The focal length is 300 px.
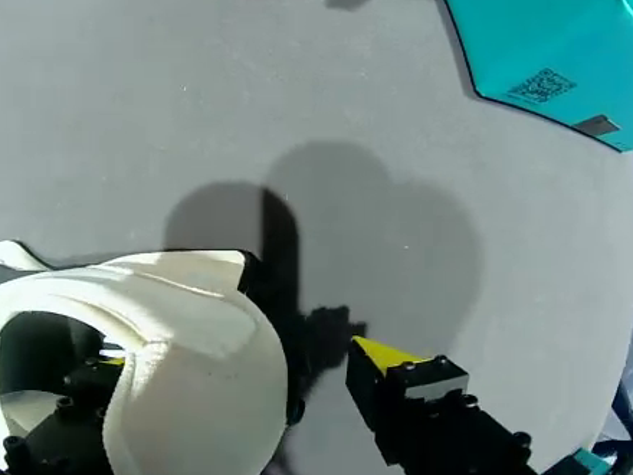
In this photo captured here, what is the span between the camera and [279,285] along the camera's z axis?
15.6 cm

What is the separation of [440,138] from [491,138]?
0.046m

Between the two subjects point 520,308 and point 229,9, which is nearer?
point 229,9

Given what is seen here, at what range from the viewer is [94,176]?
13.9 centimetres

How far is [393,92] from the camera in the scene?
16.9 centimetres

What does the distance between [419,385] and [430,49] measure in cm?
20.6

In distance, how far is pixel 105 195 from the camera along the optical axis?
0.461 ft

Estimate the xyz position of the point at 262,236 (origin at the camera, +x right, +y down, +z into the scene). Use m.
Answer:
(-0.028, 0.000, 0.155)

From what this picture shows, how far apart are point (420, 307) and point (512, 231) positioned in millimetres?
90

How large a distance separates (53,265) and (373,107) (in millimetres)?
216

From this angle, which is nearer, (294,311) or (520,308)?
(294,311)

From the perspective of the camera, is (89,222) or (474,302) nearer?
(89,222)

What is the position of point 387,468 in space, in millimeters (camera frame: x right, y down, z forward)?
(58, 162, 167)

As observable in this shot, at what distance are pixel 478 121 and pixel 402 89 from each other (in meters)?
0.061

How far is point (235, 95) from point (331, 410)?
7.50 inches

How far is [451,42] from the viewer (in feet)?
0.588

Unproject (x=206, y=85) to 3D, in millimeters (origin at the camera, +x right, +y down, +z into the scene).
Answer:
(-60, -87, 151)

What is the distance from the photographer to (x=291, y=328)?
0.157m

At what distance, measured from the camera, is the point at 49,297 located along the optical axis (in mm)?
59

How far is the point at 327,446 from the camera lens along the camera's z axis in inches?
6.30

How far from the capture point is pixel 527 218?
7.32 inches
